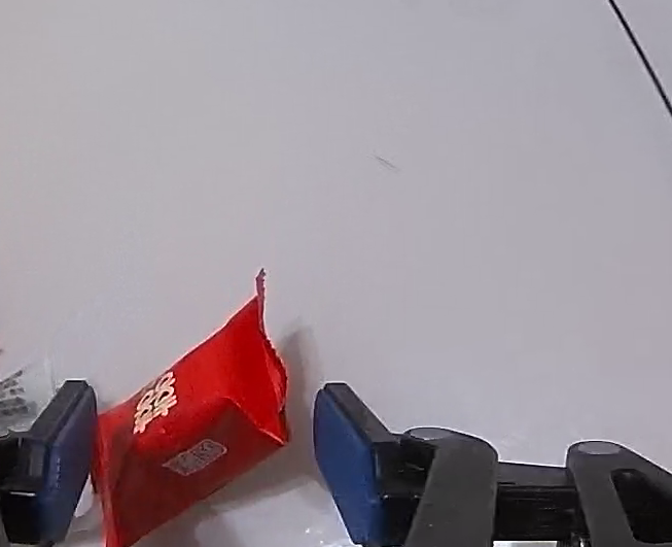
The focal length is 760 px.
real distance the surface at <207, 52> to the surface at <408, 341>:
145 millimeters
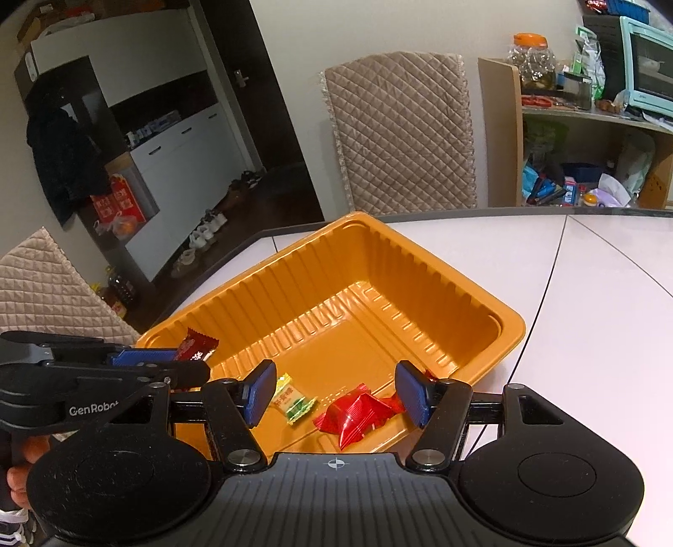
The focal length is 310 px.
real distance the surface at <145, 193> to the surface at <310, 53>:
1510 millimeters
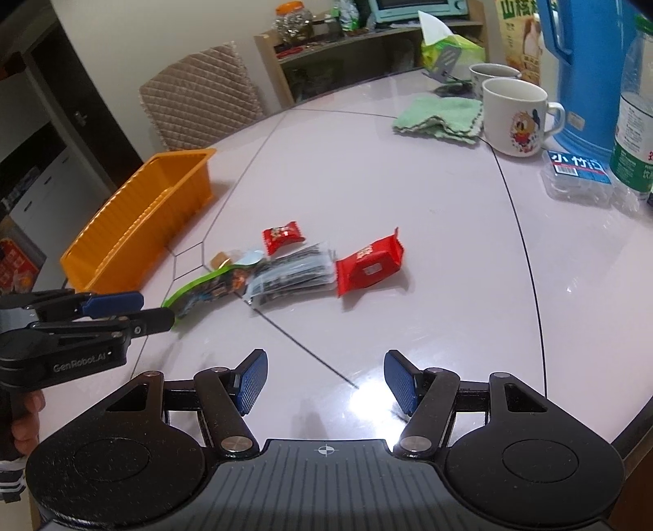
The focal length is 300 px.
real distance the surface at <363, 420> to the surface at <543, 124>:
374 millimeters
